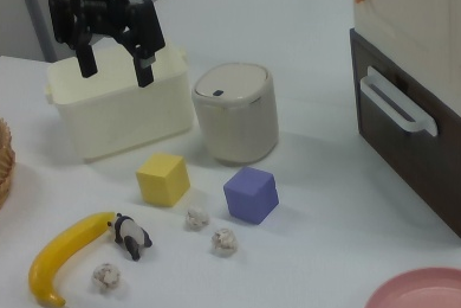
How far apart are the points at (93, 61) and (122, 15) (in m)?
0.11
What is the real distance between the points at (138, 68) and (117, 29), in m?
0.05
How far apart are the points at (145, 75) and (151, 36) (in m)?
0.05
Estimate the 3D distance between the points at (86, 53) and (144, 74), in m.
0.10
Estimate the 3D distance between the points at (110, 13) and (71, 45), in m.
0.09
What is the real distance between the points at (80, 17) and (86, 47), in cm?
6.3
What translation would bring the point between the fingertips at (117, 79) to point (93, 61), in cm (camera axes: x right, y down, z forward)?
-3.4, -2.5, 2.0
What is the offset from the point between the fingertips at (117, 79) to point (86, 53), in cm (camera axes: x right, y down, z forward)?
-4.0, -3.3, 0.7
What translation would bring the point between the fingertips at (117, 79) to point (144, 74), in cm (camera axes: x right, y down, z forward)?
4.1, -0.4, -3.9
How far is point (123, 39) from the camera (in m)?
0.82
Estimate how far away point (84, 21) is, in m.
0.84
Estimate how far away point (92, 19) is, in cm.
83.9
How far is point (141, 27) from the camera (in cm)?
80.5
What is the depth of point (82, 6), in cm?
83.9
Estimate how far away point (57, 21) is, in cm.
87.2
